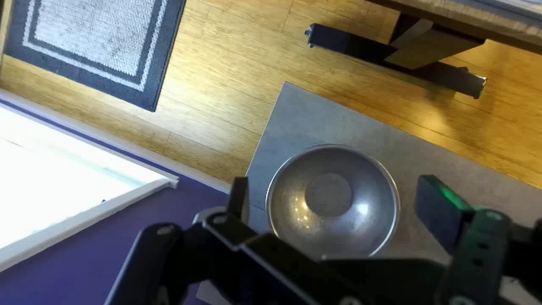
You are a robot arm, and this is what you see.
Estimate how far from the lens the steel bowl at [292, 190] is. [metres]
0.526 m
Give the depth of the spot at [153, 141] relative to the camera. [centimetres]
145.7 cm
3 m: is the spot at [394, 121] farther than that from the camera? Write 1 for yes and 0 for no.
0
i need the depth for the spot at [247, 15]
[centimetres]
130.8 cm
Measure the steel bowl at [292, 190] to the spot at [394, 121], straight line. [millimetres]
922 mm
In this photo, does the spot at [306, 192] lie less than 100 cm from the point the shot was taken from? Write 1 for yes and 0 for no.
1
